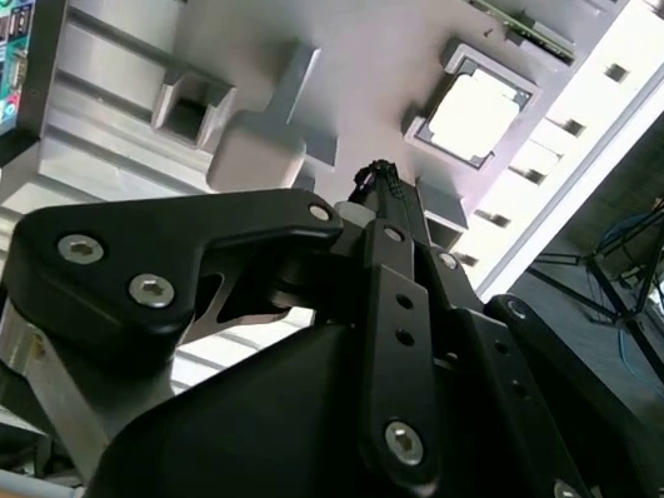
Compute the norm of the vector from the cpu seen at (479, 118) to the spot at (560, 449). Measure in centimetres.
24.2 centimetres
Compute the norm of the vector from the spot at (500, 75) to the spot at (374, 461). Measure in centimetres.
26.3 centimetres
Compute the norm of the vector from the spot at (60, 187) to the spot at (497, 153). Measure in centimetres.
29.9 centimetres
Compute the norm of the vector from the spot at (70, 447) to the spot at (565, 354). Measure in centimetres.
9.7 centimetres
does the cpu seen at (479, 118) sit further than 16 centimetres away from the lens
yep
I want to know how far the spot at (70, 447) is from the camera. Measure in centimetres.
7.5 centimetres
